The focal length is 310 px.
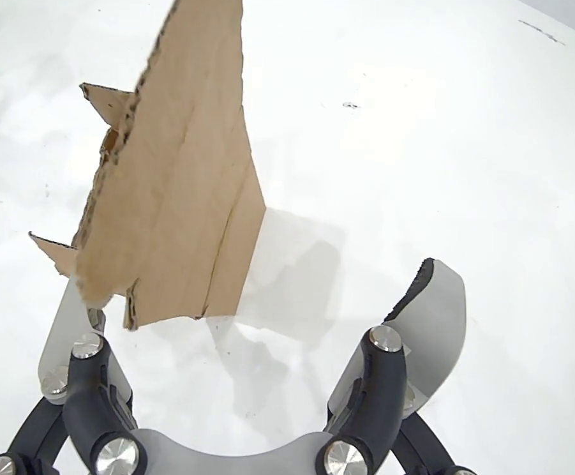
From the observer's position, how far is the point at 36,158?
25.7 cm

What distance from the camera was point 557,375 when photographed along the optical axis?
18.2cm

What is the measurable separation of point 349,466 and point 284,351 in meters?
0.146

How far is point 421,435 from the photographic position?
0.085 meters

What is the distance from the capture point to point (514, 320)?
19.1 cm

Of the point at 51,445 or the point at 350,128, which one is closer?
the point at 51,445

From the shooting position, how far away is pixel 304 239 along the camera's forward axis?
0.215 meters

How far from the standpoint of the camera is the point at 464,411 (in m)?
0.181

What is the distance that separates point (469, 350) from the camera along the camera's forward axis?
7.45 inches

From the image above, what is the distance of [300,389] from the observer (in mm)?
191

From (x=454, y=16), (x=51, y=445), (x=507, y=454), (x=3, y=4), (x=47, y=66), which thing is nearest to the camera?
(x=51, y=445)

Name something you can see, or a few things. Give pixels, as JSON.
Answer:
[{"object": "brown corrugated cardboard carton", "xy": [185, 181]}]

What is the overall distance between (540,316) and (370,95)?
0.182 m

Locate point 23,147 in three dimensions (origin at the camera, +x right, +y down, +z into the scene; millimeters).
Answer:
(-256, -88, 261)

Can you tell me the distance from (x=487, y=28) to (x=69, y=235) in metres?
0.369

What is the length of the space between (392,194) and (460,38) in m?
0.137

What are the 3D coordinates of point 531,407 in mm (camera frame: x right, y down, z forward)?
(138, 96, 178)

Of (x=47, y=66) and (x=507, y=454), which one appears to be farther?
(x=47, y=66)
